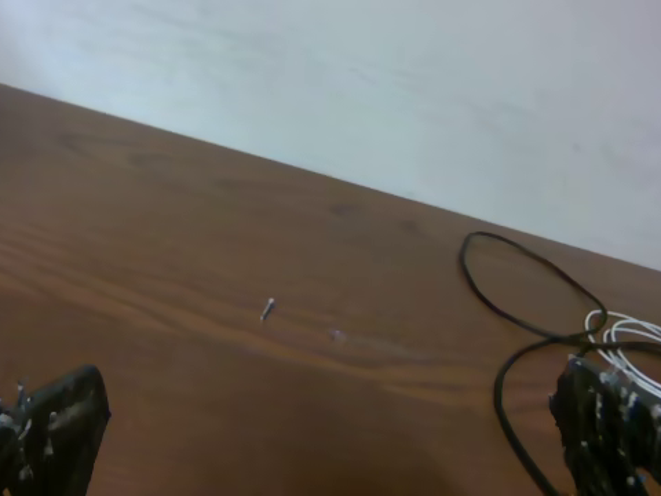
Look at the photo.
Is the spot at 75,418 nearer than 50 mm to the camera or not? No.
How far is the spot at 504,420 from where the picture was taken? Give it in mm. Looks like 321 mm.
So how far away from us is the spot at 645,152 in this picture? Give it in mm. Around 559 mm.
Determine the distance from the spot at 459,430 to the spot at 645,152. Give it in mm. Looks like 465 mm.
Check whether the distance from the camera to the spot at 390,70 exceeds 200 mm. Yes.
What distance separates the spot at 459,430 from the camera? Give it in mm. 307 mm or so.
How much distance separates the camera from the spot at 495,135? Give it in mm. About 567 mm.
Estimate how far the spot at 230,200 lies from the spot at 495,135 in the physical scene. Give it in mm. About 339 mm apart.
